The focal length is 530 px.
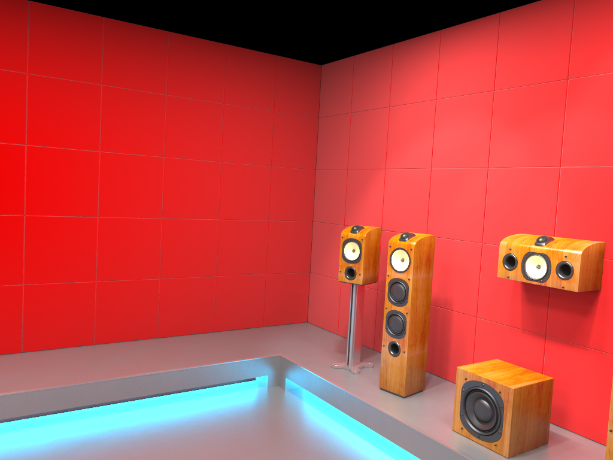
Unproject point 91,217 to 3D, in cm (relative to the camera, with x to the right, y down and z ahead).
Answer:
(-164, -10, 405)

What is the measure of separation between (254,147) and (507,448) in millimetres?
3156

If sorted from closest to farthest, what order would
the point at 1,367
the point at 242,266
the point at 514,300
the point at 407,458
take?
the point at 407,458
the point at 514,300
the point at 1,367
the point at 242,266

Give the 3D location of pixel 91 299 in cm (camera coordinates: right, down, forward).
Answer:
(-166, 54, 410)

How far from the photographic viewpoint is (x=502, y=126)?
3406 mm

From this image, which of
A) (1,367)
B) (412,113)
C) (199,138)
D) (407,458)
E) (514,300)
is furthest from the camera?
(199,138)

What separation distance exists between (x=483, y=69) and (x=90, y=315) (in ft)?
11.1

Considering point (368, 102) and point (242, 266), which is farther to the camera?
point (242, 266)

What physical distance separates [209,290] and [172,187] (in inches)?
37.7

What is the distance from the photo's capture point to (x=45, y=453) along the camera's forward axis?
2.94m

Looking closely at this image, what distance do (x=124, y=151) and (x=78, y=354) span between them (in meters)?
1.56

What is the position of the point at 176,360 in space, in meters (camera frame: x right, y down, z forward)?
(-0.95, 0.95, 3.87)

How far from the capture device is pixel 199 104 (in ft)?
14.6

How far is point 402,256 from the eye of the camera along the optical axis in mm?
3402

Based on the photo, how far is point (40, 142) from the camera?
3.81 m

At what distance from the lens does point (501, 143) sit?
11.2 ft

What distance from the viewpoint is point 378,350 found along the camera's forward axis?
4.37m

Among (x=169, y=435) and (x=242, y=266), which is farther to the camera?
(x=242, y=266)

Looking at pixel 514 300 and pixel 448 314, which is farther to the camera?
pixel 448 314

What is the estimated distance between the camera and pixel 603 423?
9.39 feet

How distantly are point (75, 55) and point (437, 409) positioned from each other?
3501 mm

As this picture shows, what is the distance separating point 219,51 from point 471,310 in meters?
2.91

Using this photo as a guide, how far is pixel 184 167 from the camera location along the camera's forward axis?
14.5 feet
